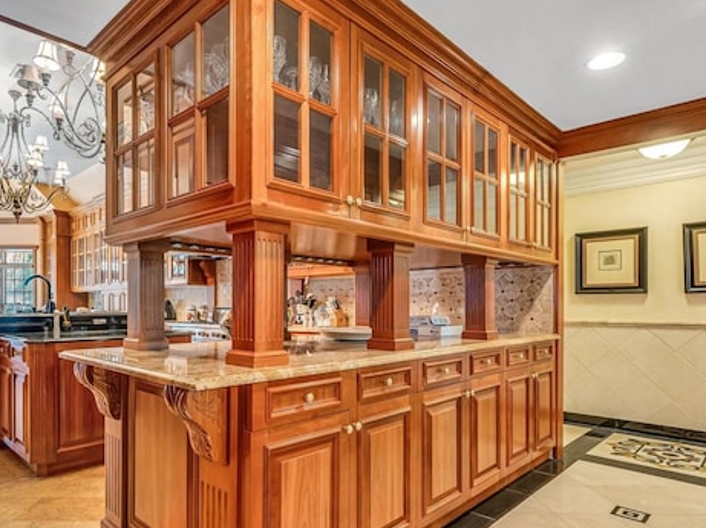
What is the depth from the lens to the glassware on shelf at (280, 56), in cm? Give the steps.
Edges: (279, 34), (280, 83)
True size across the line of sight ≈ 16.3 cm
Size in the image = sqrt((280 - 279)^2 + (83 - 34)^2) = 49 px
Focal length ≈ 460 px
Distance = focal length * true size / size in the image = 460 * 16.3 / 49 = 153.0 cm
